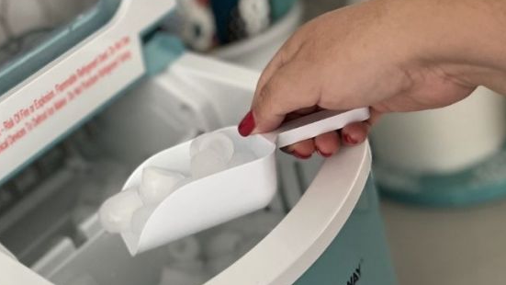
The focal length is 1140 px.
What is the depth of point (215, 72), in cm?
79.6
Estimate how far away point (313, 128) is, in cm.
67.0
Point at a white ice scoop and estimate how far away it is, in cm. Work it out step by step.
Location: (227, 182)
Opposite edges: (122, 236), (366, 108)
Size in pixels = sqrt((366 - 122)**2 + (236 - 108)**2) = 276 px
True size ~ 16.1 cm
Distance from the camera = focal length * true size / size in pixels = 1140 * 16.1 / 276 = 66.5 cm
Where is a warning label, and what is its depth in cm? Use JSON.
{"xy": [53, 101], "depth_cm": 74.8}
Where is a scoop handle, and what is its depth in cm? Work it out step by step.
Location: (318, 124)
Opposite edges: (276, 136), (369, 110)
Size in pixels = sqrt((369 - 276)**2 + (136 - 110)**2) = 97 px
True size ~ 5.7 cm
Distance from the camera = focal length * true size / size in pixels = 1140 * 5.7 / 97 = 67.0 cm
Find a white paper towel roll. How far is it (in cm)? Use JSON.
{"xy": [444, 134], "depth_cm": 99.8}
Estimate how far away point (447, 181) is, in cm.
102.6
